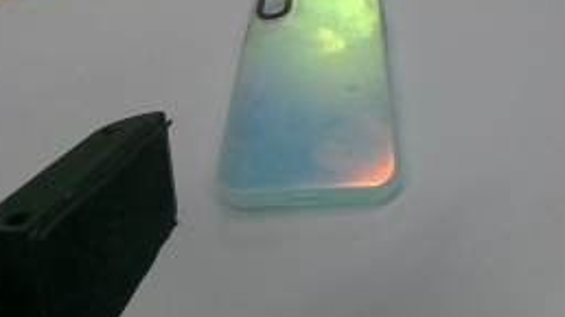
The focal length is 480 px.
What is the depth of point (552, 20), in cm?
25.7
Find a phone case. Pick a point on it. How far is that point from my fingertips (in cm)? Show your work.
Where the fingertips would meet: at (384, 131), depth: about 11.4 cm
Phone case: at (309, 149), depth: about 20.3 cm
Ahead = object depth - fingertip depth = 20.3 - 11.4 = 8.9 cm
Right of the fingertips: about -2.4 cm
Down from the fingertips: about 1.4 cm
Total distance = sqrt(ahead^2 + right^2 + down^2) = sqrt(8.9^2 + (-2.4)^2 + 1.4^2) = 9.3 cm
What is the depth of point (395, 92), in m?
0.230
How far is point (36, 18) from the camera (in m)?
0.299
